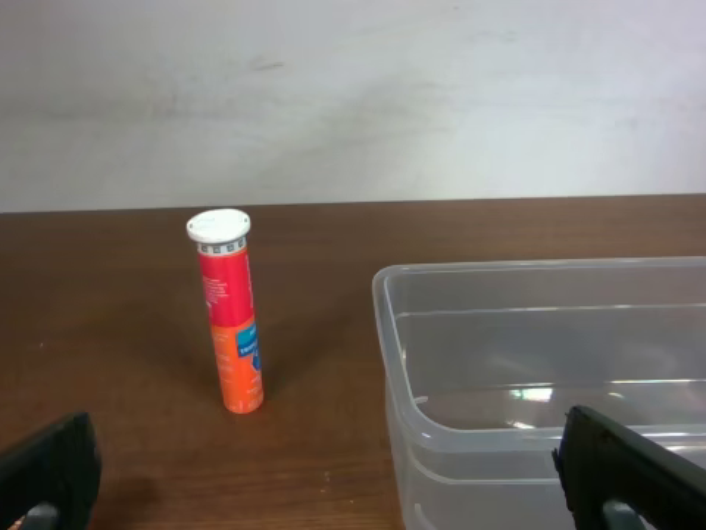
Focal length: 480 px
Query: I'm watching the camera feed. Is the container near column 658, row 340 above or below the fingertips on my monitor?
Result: above
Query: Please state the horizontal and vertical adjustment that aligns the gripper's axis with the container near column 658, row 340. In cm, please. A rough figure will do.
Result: right 23 centimetres / down 12 centimetres
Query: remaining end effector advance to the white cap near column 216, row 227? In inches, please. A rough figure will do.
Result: 7 inches
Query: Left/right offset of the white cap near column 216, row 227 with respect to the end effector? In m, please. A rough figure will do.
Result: left 0.06 metres
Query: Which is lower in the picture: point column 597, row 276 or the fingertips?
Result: the fingertips
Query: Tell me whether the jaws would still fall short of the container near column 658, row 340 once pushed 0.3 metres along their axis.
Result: no
